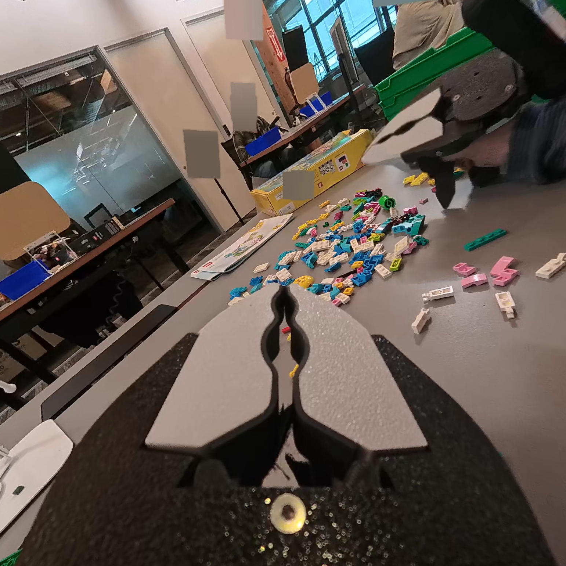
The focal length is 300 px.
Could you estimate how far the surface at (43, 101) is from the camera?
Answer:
approximately 326.6cm
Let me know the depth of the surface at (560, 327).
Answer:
approximately 16.7cm
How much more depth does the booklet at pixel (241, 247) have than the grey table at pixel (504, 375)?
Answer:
approximately 46.3cm
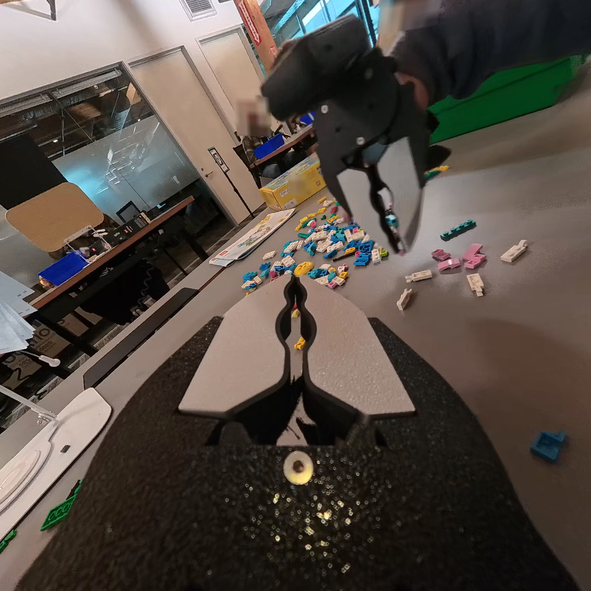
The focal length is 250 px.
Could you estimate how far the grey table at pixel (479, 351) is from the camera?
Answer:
approximately 15.9cm
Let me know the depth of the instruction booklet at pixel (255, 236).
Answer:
approximately 59.7cm
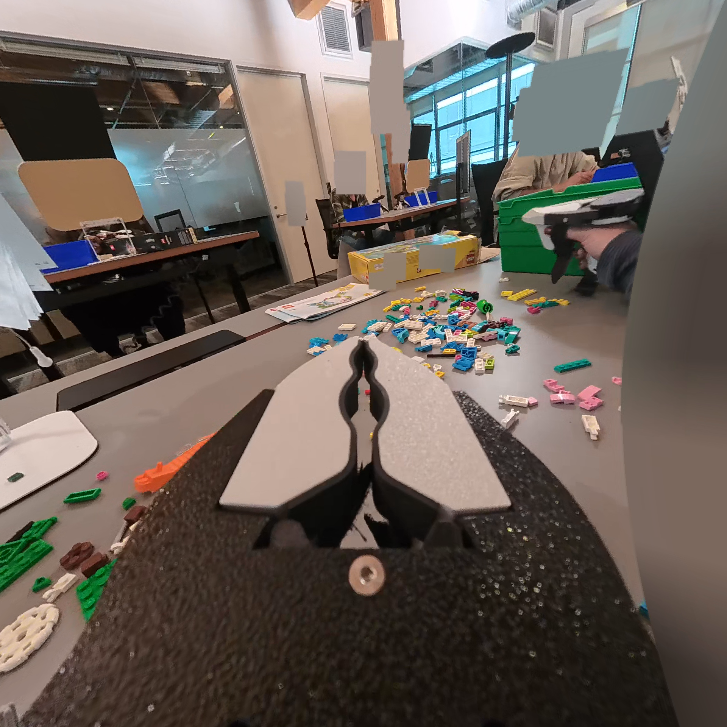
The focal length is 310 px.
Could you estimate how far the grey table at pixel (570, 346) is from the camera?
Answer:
approximately 32.7cm
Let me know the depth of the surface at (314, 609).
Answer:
approximately 4.6cm
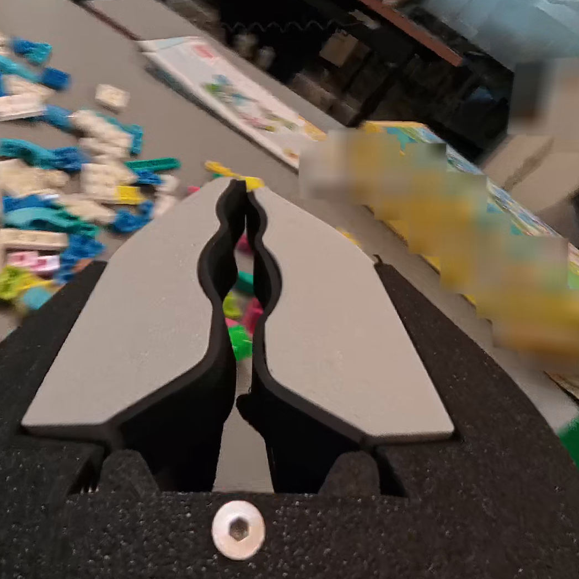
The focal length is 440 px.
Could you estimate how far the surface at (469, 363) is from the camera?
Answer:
approximately 8.0cm
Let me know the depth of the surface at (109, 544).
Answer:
approximately 5.1cm
